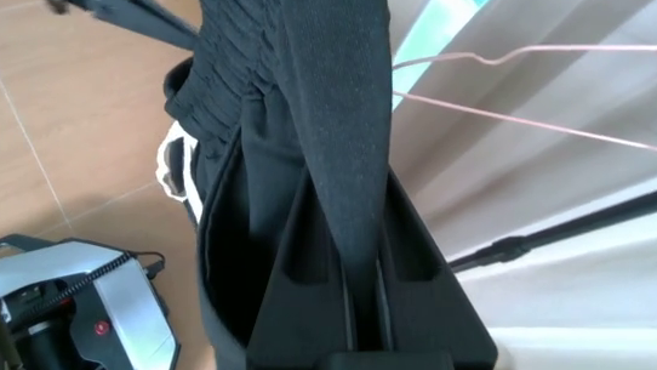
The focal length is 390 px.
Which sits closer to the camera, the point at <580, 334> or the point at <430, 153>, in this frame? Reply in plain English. Of the point at <580, 334> and the point at <430, 153>, the camera is closer to the point at <580, 334>.
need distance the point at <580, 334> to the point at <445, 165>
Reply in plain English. In the real scene, the point at <580, 334> and the point at <445, 165> are separated by 42.9 centimeters, point to point.
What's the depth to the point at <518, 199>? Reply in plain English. Looking through the camera, the point at <518, 199> is about 77.3 centimeters away.
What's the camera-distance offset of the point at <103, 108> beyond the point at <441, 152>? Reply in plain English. The point at <103, 108> sits deeper in the scene than the point at <441, 152>, by 39.8 centimeters.
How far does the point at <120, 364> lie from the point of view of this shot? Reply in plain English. In camera coordinates, the point at <120, 364> has a depth of 86.1 centimeters.
